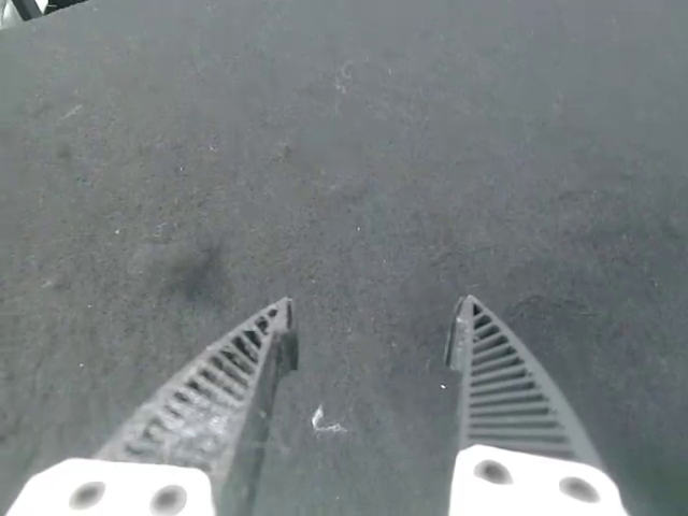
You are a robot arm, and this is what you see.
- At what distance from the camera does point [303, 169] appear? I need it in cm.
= 25.0
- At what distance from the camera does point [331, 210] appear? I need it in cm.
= 23.6
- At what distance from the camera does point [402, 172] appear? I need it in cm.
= 24.1
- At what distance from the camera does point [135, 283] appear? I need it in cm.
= 23.1
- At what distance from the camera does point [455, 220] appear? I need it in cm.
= 22.4
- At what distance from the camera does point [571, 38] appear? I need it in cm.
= 26.9
